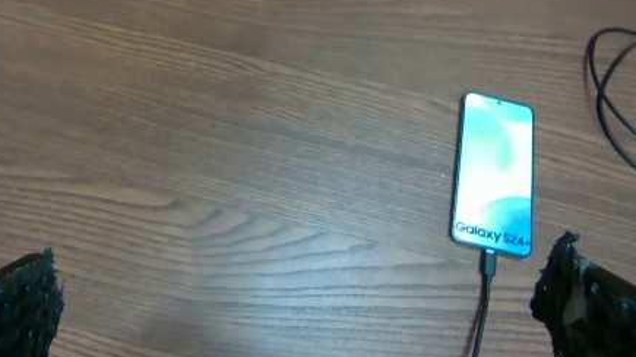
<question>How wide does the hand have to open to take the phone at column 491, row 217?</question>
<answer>76 mm</answer>
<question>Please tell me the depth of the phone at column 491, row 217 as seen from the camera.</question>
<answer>445 mm</answer>
